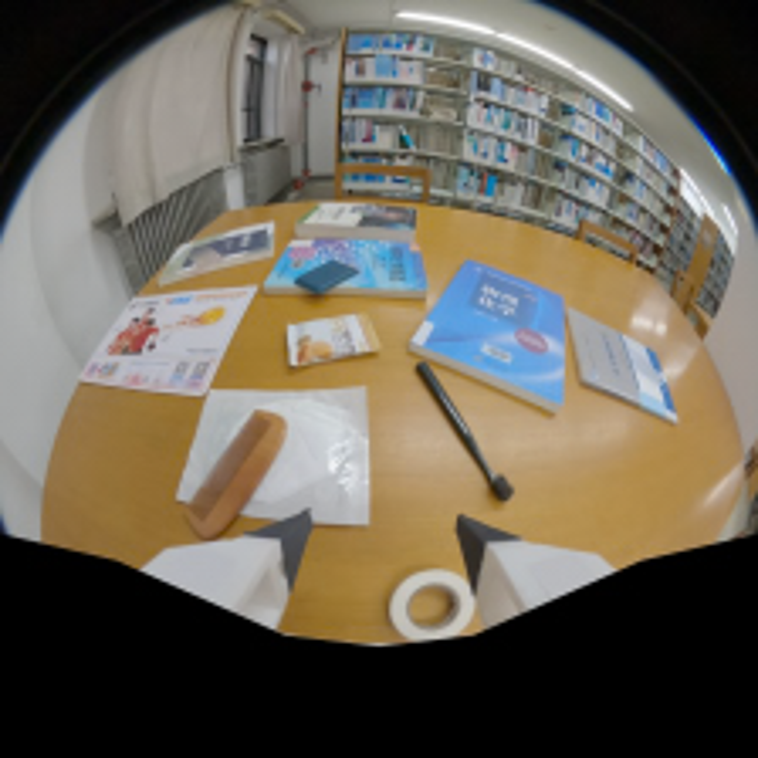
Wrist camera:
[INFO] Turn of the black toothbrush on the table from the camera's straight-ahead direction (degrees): 26
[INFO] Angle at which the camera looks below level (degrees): 50
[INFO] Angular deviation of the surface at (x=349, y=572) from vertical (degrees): 90
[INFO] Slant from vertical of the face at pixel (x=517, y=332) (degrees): 89
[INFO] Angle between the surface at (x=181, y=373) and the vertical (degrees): 90
